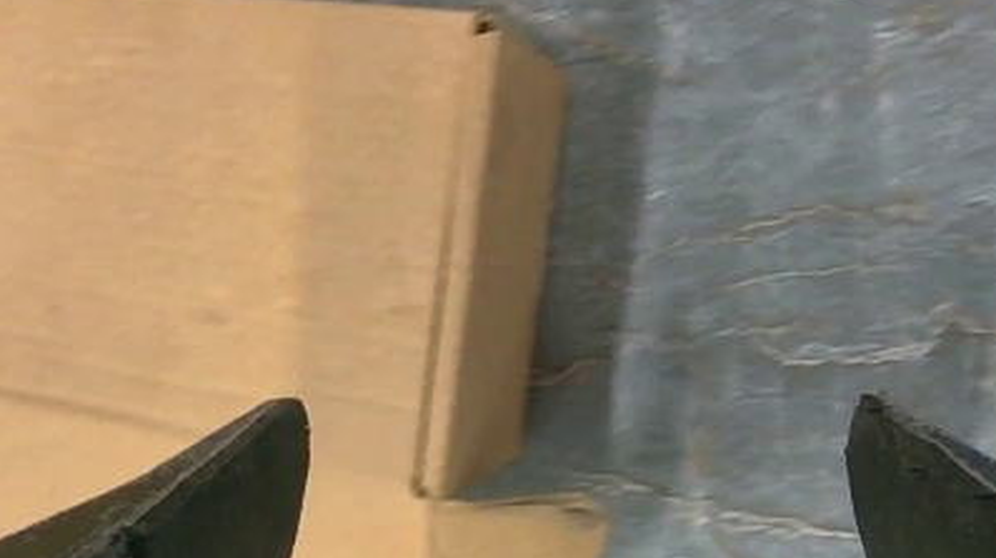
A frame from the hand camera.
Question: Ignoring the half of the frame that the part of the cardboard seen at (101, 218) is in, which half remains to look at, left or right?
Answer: right

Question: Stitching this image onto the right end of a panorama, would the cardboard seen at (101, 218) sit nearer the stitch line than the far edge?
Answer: yes

